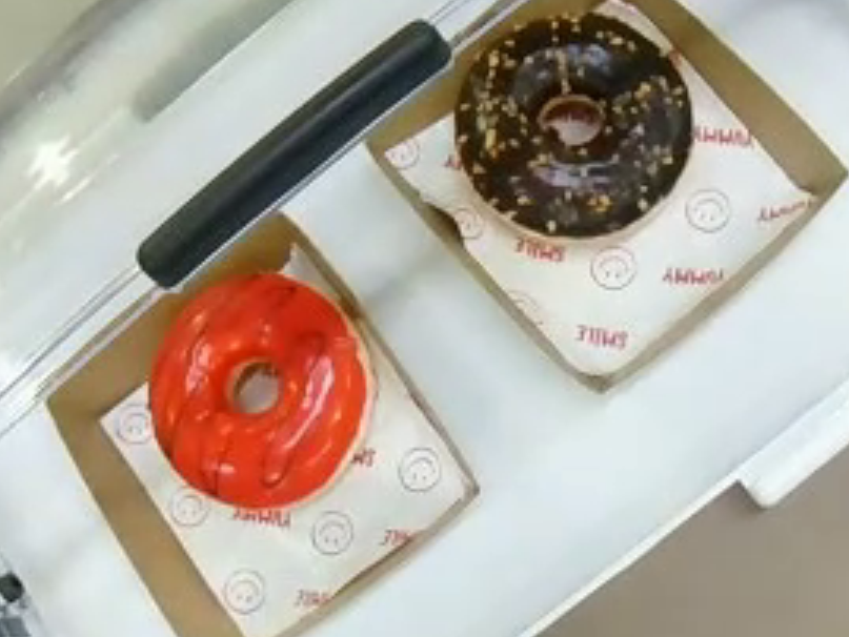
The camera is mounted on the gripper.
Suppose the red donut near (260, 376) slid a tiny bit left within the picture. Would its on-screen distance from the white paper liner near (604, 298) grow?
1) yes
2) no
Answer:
1)
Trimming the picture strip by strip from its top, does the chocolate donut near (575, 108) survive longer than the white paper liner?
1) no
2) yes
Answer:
1)
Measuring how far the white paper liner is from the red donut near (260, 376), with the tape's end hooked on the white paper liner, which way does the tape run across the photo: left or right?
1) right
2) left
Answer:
2)
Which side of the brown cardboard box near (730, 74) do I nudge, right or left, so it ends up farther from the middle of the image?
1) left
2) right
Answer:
1)
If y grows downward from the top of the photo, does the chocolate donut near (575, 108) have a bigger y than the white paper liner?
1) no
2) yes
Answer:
1)
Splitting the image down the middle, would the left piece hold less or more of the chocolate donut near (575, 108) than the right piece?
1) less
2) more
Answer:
1)
